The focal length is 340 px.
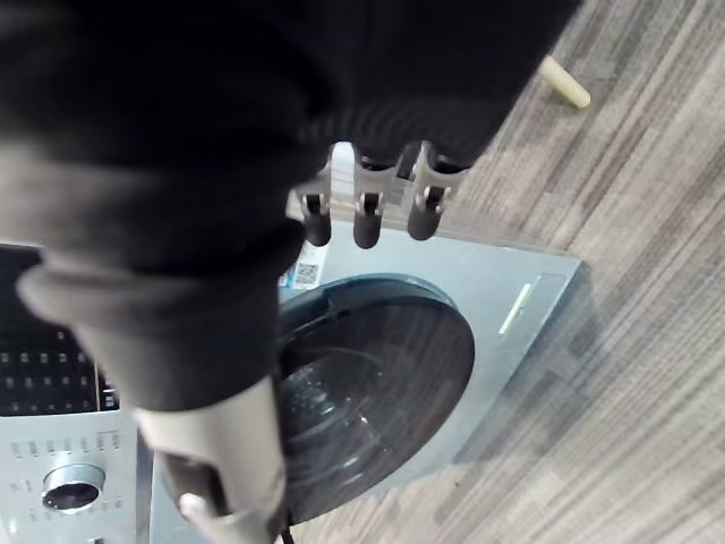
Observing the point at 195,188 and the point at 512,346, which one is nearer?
the point at 195,188

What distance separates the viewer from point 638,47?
1.758 ft

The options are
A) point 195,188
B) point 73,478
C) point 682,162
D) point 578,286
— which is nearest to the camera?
point 195,188

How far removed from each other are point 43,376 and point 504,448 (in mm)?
812

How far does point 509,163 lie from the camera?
73.5 cm

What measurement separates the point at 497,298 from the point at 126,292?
0.532m

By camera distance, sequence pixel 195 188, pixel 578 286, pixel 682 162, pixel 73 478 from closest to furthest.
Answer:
pixel 195 188 < pixel 73 478 < pixel 682 162 < pixel 578 286

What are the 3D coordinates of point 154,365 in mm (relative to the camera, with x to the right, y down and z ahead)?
(-29, 11, 50)

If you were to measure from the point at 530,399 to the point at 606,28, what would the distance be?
69.1 centimetres

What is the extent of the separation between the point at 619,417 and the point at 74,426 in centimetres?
74.4

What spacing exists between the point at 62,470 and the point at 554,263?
65.5 cm

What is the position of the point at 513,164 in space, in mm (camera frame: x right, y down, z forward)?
(342, -259, 724)

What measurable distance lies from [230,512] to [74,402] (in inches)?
11.58

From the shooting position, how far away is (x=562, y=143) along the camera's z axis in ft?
2.102

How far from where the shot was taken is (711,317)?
471mm

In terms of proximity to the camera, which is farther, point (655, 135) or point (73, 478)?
point (655, 135)

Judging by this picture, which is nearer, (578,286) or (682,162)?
(682,162)

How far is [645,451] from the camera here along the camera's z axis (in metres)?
0.539

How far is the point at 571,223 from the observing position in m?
0.628

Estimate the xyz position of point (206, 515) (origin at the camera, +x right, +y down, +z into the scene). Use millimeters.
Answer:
(-26, 41, 61)

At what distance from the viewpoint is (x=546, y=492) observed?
67.6cm

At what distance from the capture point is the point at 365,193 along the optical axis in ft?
0.490

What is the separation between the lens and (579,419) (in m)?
0.623
